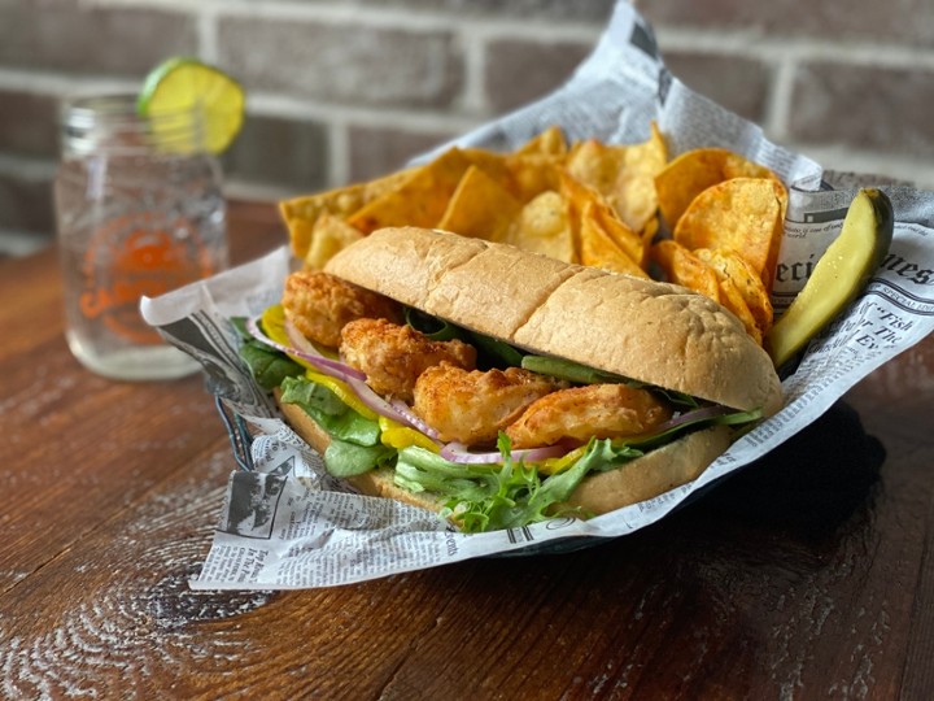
From end to end, how long is the pile of chips near column 580, row 213? Measure in inches. Return JSON. Answer: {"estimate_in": 8.0}
Find the distance between the shredded lettuce near column 502, row 483 and the mason jar near column 132, row 230. Measure in inches. Return JSON. Answer: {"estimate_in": 10.5}
What depth does the camera see the mason jar near column 132, row 230 at? Measure in inches. Return JSON. Answer: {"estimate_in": 28.5}
Sanity check: how long is the shrimp po'boy sandwich near column 505, row 379 really? Measure in inches. Return JSON. Answer: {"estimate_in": 7.3}
